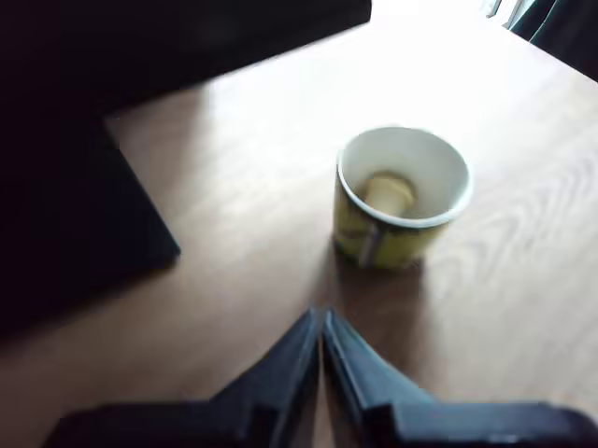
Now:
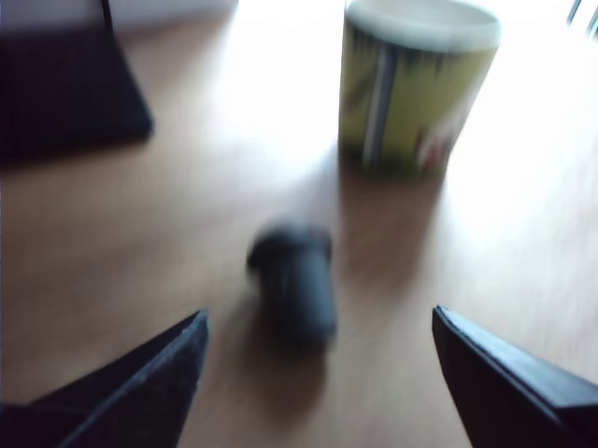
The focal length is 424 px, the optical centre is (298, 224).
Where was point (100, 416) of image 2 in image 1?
on the gripper
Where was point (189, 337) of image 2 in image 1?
on the gripper
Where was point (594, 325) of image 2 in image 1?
[525, 364]
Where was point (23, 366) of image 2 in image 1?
out of view
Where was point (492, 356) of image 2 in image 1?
on the gripper
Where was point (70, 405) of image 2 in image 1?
on the gripper
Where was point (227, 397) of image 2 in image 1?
out of view
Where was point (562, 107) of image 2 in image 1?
[515, 117]
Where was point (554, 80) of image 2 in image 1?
[511, 77]
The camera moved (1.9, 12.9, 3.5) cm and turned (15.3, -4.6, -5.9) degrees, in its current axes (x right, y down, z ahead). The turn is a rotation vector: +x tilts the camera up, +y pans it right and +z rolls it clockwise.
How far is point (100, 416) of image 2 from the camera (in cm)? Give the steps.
In image 1: it moves with the camera, so can't triangulate
Depth by eye ≈ 7.9 cm
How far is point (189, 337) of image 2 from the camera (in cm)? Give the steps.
In image 1: it moves with the camera, so can't triangulate
Depth by eye ≈ 11.5 cm
